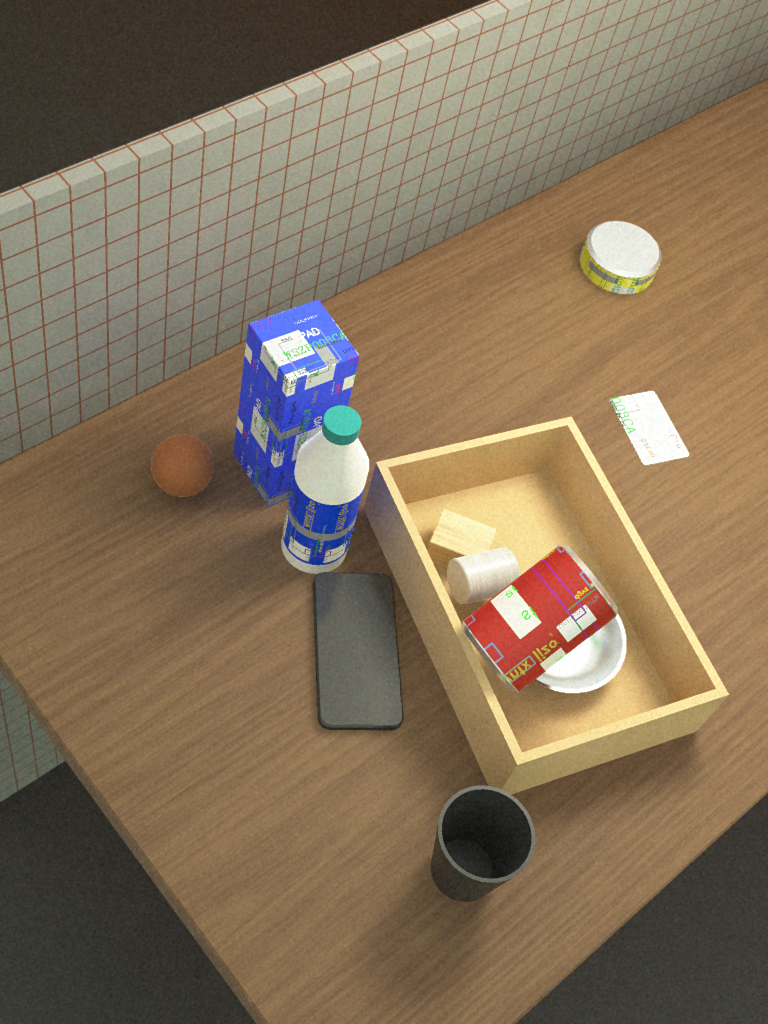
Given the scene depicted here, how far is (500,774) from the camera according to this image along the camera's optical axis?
104.5 cm

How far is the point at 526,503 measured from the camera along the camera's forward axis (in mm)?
1240

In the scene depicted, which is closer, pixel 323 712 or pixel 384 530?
pixel 323 712

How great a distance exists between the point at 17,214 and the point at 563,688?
23.67 inches

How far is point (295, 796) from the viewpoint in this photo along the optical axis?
104.3 centimetres

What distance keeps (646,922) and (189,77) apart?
200.8cm

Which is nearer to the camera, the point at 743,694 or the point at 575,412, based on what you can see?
the point at 743,694

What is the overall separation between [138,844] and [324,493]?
1.024 ft

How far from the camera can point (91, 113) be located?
9.041ft

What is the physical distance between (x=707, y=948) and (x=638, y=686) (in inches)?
39.35

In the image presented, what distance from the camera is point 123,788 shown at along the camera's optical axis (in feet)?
3.36

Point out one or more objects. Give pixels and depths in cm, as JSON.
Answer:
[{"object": "ball", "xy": [182, 465], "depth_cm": 114.0}, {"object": "cup", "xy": [480, 842], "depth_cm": 103.8}]

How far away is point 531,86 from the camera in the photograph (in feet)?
4.70

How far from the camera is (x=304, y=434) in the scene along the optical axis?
1.12 m

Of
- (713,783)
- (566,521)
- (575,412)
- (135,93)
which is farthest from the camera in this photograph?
(135,93)

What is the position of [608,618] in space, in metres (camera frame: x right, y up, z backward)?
(0.181, -0.086, -1.042)

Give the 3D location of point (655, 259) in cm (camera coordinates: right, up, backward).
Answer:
(29.6, 27.6, -141.2)

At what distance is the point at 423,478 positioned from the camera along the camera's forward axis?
1.19 meters
